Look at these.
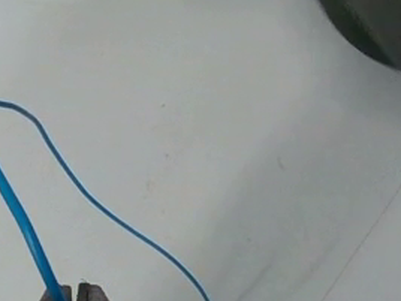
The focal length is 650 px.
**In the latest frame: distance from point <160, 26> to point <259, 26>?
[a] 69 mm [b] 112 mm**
a

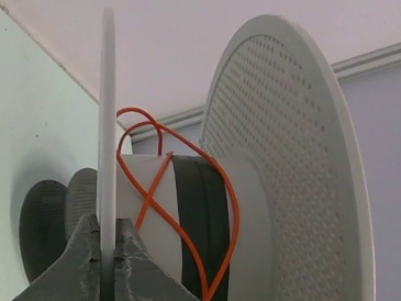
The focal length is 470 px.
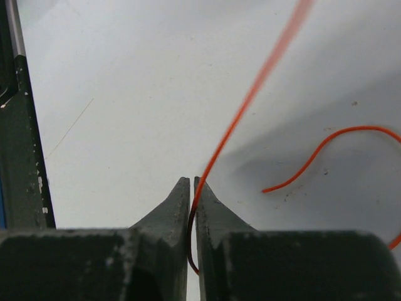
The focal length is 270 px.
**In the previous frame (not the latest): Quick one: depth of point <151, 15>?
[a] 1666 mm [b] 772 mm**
b

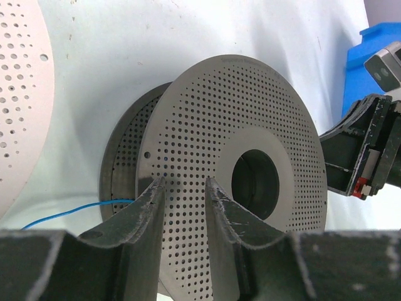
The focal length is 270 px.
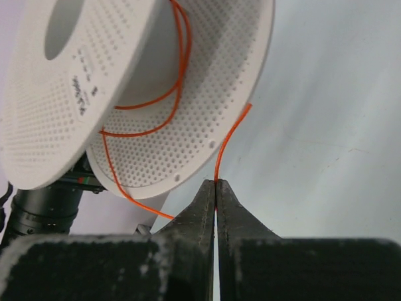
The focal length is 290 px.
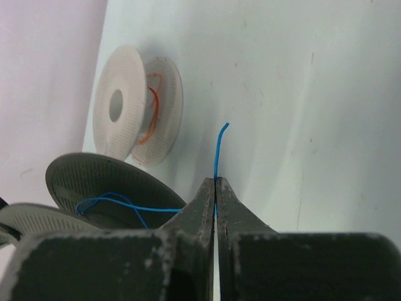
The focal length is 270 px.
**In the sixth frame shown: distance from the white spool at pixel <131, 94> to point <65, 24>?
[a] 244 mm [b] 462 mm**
b

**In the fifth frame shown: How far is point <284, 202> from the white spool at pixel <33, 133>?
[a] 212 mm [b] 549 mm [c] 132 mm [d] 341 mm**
d

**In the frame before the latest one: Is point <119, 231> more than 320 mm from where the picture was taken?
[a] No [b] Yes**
b

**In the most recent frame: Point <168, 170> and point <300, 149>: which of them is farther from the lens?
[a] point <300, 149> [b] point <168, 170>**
b

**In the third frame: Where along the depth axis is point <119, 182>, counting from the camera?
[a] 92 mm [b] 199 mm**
b

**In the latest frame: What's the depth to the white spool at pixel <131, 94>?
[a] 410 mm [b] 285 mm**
a

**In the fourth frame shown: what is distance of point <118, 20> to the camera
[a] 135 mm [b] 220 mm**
b

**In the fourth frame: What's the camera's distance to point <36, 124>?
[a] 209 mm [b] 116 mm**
b

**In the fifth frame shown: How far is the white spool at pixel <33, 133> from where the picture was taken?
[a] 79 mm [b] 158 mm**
b

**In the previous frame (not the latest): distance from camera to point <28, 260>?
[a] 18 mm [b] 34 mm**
b

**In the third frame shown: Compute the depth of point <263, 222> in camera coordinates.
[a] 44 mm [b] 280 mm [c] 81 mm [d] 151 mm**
d

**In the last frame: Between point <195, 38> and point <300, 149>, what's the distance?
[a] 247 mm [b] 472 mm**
a

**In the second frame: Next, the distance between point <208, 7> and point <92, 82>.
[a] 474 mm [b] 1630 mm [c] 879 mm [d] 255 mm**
d

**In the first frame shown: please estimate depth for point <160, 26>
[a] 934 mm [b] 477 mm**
b

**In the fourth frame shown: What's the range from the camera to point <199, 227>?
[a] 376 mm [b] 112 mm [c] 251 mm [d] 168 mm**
d

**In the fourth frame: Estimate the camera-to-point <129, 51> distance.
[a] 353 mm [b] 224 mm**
b

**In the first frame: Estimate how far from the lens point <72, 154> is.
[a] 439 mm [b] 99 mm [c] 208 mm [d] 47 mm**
a

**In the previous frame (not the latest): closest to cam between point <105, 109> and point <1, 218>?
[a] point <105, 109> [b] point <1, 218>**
a

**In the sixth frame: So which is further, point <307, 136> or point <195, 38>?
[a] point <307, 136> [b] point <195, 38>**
b

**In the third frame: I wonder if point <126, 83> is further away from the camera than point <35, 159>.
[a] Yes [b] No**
b

